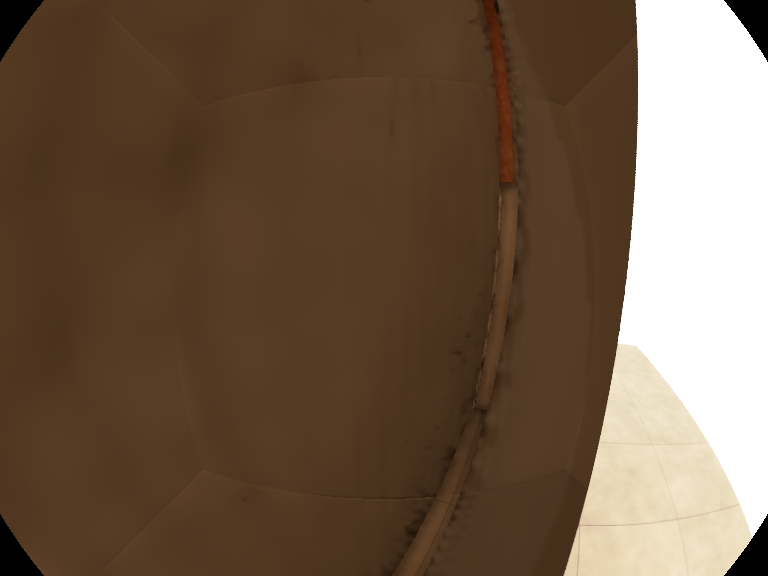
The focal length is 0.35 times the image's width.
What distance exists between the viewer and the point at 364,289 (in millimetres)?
141

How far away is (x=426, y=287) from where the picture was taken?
0.771 feet

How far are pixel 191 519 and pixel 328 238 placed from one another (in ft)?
0.410

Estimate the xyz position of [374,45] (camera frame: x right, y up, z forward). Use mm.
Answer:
(-5, 139, 110)

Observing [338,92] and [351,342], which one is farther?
[351,342]

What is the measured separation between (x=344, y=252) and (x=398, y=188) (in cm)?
6.7

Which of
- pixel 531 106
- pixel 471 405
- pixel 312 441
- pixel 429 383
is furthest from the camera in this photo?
pixel 471 405

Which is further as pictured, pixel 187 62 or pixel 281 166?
pixel 281 166

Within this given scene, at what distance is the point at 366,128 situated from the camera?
0.393ft

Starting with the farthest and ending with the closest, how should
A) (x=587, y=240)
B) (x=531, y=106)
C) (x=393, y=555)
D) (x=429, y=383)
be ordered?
1. (x=393, y=555)
2. (x=429, y=383)
3. (x=531, y=106)
4. (x=587, y=240)

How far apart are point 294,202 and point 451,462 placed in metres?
1.141

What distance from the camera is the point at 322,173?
9.9 cm

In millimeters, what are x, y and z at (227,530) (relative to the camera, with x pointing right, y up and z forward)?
(-63, -98, 63)

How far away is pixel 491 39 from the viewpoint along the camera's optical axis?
31.35 inches

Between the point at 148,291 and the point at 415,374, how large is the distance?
9.01 inches

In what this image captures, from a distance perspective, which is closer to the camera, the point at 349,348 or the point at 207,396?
the point at 207,396

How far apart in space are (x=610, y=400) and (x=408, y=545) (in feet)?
4.755

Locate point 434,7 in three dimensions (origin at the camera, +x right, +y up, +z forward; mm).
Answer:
(58, 322, 183)

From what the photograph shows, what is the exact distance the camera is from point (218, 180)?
6.1 centimetres

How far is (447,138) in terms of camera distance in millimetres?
248

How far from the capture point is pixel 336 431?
0.132 metres

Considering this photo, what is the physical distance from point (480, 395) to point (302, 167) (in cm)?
139.3

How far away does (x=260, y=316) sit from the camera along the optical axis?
8.2cm
